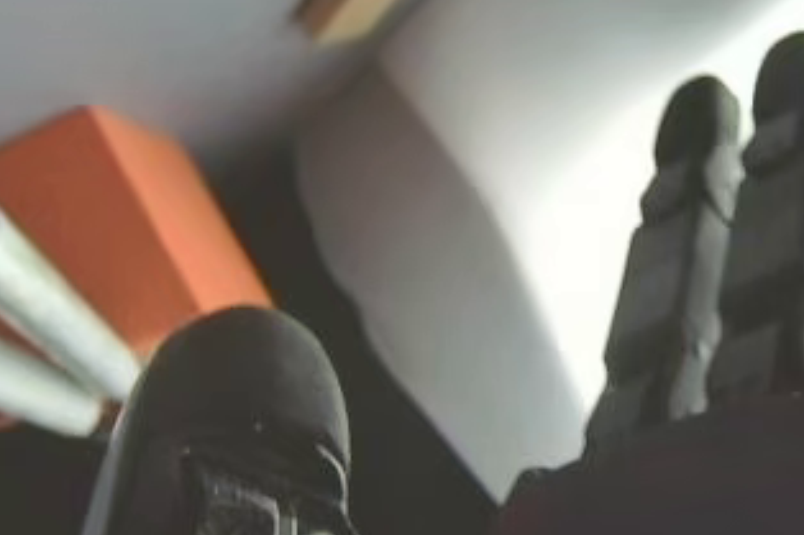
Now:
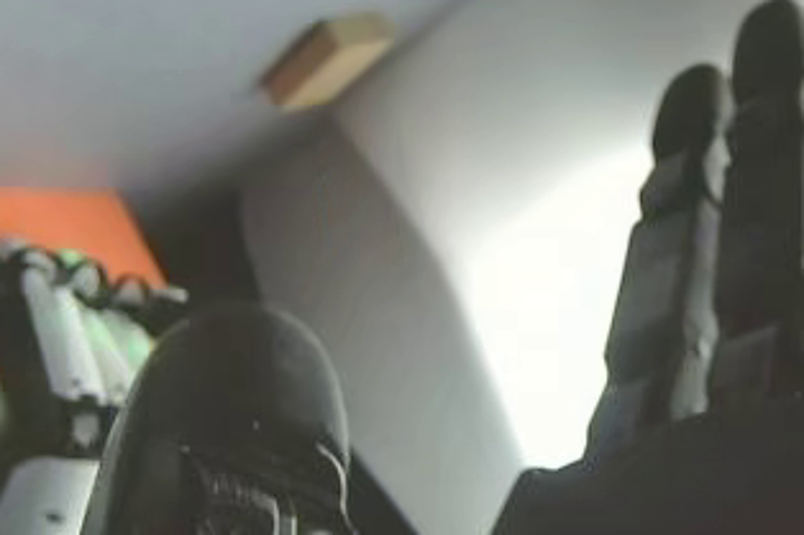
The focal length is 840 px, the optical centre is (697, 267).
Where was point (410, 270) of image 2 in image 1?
[460, 213]
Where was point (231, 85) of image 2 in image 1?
[265, 18]
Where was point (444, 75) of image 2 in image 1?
[481, 7]
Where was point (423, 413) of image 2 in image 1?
[480, 360]
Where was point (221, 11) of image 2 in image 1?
out of view
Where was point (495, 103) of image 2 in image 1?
[533, 32]
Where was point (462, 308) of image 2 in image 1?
[512, 250]
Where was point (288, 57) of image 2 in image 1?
out of view
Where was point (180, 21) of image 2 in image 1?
out of view
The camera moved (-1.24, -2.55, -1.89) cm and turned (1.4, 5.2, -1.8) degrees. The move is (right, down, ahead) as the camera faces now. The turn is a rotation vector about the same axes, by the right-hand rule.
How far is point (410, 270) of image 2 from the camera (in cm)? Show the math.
In image 1: (460, 213)
Lens distortion: small
Without the rotation = (460, 213) rotated by (-1.4, -5.2, 1.8) degrees = (377, 223)
Parallax in y = 223 - 270 = -47 px
Pixels from centre = 223 - 267 = -44 px
Depth = (focal length * move down - pixels from centre * move ahead) / parallax = (840 * (-2.55) - (-44) * (-1.89)) / (-47) = (-2142 - 83.16) / (-47) = -2225.16 / (-47) = 47.3 cm
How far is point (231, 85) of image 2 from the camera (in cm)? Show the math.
In image 1: (265, 18)
Lens distortion: small
Without the rotation = (265, 18) rotated by (-1.4, -5.2, 1.8) degrees = (176, 12)
Parallax in y = 12 - 85 = -73 px
Pixels from centre = 12 - 267 = -255 px
Depth = (focal length * move down - pixels from centre * move ahead) / parallax = (840 * (-2.55) - (-255) * (-1.89)) / (-73) = (-2142 - 481.95) / (-73) = -2623.95 / (-73) = 35.9 cm
